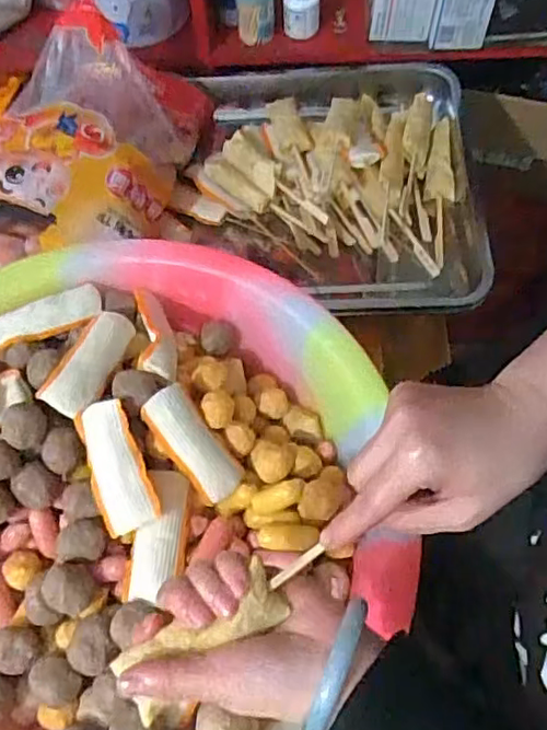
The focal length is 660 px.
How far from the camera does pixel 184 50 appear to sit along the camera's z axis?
79.6 cm

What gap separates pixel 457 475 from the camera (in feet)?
1.04

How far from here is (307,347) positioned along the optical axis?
0.56 m

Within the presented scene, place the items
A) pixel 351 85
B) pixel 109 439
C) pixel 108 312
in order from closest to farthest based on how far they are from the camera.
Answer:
pixel 109 439 → pixel 108 312 → pixel 351 85

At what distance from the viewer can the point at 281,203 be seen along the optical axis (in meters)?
0.73

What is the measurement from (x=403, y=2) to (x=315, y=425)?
1.621 ft

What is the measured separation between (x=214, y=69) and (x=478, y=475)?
2.224 ft

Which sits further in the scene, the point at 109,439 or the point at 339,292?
the point at 339,292

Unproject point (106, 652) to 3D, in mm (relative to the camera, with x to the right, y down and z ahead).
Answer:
(-118, 202, 478)

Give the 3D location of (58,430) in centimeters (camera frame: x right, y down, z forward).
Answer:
(-17.0, 5.0, 52.2)

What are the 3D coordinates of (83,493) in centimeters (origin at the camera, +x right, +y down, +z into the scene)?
(-14.7, 9.7, 51.4)

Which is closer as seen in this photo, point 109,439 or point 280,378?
point 109,439

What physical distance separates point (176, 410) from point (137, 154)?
11.55 inches

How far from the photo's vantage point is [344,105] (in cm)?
73.7

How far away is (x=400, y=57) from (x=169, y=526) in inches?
23.74

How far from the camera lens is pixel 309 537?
1.682 feet

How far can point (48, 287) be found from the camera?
0.59 metres

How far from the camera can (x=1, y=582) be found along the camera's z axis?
0.51m

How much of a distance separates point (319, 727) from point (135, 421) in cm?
27.4

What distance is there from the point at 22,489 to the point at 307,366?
0.25m

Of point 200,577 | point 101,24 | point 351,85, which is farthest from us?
point 351,85

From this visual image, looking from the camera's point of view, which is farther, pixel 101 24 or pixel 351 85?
pixel 351 85

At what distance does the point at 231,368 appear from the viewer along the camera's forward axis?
0.58 metres
